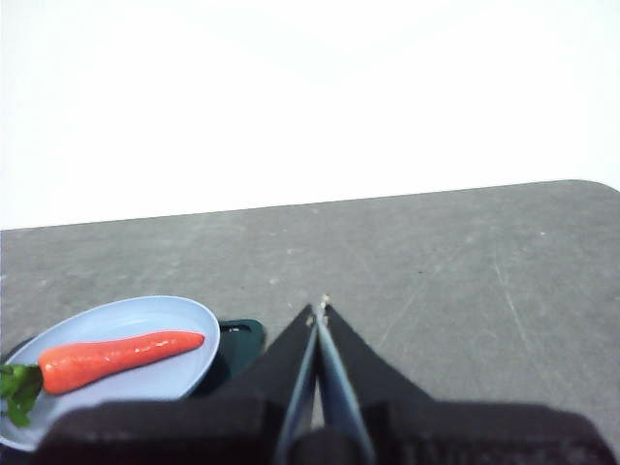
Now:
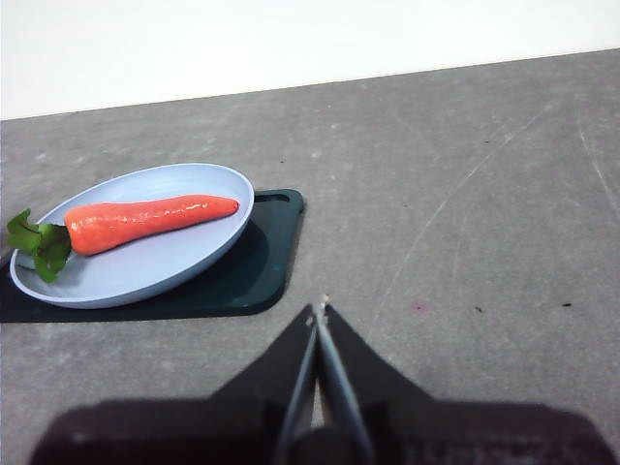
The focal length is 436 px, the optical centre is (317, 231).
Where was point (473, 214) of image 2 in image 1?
[411, 345]
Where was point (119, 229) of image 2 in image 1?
[92, 368]
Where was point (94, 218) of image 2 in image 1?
[68, 359]
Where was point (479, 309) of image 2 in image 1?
hidden
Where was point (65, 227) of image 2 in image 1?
[39, 368]
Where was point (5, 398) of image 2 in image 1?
out of view
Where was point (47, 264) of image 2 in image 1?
[17, 405]
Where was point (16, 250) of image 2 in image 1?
out of view
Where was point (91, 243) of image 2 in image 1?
[63, 383]
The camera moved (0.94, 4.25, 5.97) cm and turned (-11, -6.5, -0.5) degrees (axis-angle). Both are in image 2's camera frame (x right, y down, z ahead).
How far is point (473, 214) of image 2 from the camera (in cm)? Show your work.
Same point in image 1: (411, 345)
Lens distortion: small
With the camera's turn undone = (411, 345) rotated by (11, 6.5, 0.5) degrees = (460, 262)
Parallax in y = 262 - 214 = 48 px
Pixels from centre = 262 - 231 = 31 px
Depth = (focal length * move down - pixels from centre * move ahead) / parallax = (436 * 4.25 - 31 * 5.97) / 48 = (1853 - 185.07) / 48 = 1667.93 / 48 = 34.7 cm
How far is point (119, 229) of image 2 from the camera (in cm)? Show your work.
Same point in image 1: (92, 368)
Lens distortion: small
With the camera's turn undone = (92, 368) rotated by (11, 6.5, 0.5) degrees = (158, 274)
Parallax in y = 274 - 229 = 45 px
Pixels from centre = 274 - 231 = 43 px
Depth = (focal length * move down - pixels from centre * move ahead) / parallax = (436 * 4.25 - 43 * 5.97) / 45 = (1853 - 256.71) / 45 = 1596.29 / 45 = 35.5 cm
